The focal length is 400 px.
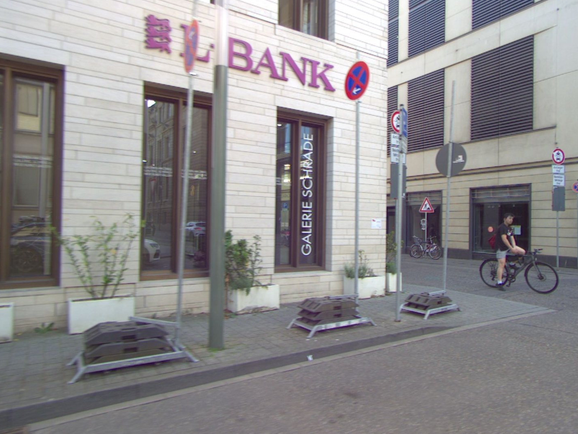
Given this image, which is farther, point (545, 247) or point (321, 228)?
point (545, 247)

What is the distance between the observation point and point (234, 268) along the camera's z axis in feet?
22.7

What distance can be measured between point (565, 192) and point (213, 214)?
55.4 feet

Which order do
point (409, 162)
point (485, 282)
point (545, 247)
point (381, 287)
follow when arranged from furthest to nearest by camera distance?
point (409, 162)
point (545, 247)
point (485, 282)
point (381, 287)

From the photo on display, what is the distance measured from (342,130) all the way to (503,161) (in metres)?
13.7

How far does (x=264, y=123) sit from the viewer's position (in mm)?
7371

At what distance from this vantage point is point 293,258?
803 cm

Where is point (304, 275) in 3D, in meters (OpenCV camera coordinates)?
(0.30, 1.09, 7.79)

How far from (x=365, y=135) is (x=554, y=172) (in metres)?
11.0

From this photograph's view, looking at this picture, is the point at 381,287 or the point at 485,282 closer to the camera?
the point at 381,287

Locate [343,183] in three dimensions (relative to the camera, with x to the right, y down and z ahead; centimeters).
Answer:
(113, -68, 833)

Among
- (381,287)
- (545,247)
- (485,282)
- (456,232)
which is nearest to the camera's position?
(381,287)

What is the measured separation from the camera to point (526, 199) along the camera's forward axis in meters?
17.8

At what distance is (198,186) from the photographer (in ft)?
55.9

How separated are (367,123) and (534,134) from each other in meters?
12.6

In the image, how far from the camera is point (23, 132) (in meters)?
8.55

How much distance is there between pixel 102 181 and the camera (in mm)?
5899

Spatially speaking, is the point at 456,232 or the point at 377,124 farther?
the point at 456,232

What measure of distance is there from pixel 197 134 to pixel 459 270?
8866 mm

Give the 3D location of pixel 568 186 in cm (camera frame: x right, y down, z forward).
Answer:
(1123, -117, 1613)

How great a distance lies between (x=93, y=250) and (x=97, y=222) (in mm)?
406

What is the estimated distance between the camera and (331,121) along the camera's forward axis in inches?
324

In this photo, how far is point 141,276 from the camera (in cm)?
637
